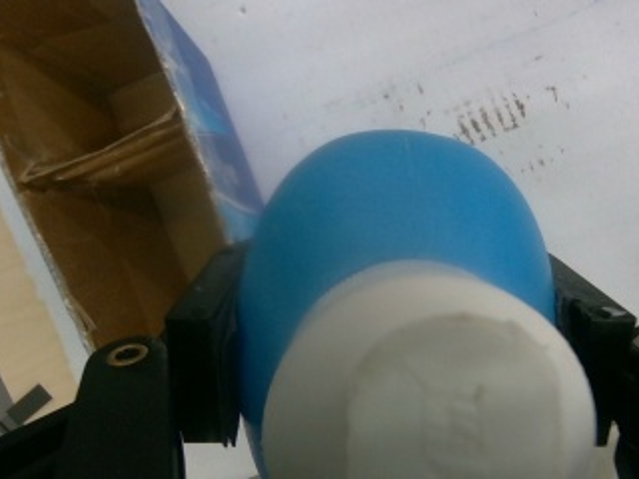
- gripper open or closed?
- It's partly open, with its jaws spread around an object.
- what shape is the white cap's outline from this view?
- roughly round
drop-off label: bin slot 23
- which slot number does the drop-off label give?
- slot 23
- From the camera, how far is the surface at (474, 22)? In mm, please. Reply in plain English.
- Somewhere near 388 millimeters.
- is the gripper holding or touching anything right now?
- Yes, it has a blue bottle-like object with a white top between its jaws.
